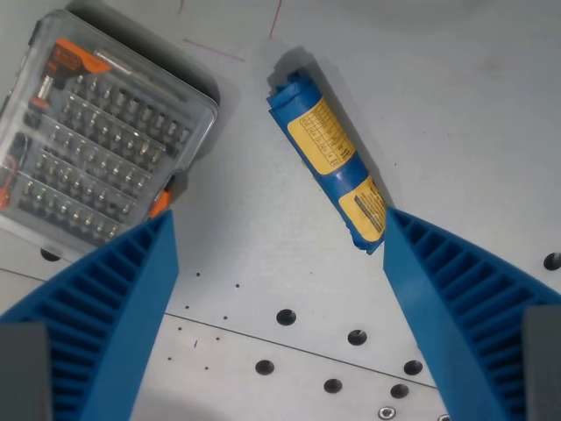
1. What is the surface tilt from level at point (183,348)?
about 0 deg
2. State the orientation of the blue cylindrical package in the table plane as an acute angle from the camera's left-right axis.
about 58 deg
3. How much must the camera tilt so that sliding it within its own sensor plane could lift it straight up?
about 66 deg
